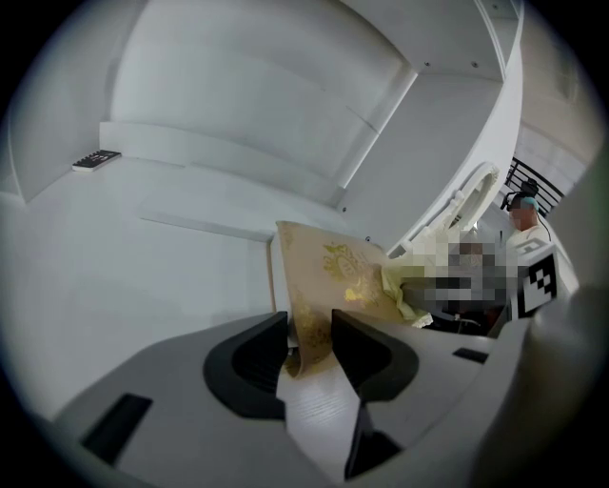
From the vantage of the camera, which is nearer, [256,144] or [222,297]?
[222,297]

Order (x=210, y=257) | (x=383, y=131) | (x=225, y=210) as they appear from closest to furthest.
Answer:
1. (x=210, y=257)
2. (x=225, y=210)
3. (x=383, y=131)

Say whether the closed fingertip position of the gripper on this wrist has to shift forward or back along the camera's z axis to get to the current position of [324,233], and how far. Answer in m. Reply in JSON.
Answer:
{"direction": "forward", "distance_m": 0.094}

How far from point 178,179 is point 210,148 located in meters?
0.10

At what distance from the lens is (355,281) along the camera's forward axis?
0.16 metres

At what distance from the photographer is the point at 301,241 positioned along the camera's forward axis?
0.17 metres

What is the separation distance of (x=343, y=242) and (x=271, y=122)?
0.31 meters

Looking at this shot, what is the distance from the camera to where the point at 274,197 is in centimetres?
29.9

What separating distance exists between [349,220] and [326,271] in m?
0.27

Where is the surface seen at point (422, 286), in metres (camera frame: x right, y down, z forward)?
(0.147, 0.056, 0.148)

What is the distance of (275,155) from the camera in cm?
30.8

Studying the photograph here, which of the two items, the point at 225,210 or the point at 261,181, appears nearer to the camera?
the point at 225,210

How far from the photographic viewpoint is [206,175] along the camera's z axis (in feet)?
0.79

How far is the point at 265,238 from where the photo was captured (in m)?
0.20

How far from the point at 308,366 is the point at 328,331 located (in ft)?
0.11

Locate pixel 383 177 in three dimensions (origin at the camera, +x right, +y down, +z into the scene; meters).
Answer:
(0.185, -0.155, 0.303)

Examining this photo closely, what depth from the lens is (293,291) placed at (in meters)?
0.12

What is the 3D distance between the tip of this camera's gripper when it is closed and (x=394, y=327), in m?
0.06

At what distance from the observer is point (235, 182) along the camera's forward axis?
0.888ft

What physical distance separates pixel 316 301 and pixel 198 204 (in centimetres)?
21.2

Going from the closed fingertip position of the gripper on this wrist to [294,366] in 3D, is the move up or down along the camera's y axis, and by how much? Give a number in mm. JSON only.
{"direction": "down", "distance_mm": 52}

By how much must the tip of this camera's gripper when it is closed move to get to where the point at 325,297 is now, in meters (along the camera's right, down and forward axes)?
(0.009, -0.003, 0.016)

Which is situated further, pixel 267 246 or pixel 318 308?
pixel 267 246

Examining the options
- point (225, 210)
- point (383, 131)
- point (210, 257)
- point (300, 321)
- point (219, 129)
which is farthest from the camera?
point (383, 131)

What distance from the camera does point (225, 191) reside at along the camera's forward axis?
0.766 ft

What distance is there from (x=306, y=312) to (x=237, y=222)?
15.4cm

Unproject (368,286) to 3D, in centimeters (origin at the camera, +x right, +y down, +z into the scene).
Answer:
(7.7, 5.5, 16.7)
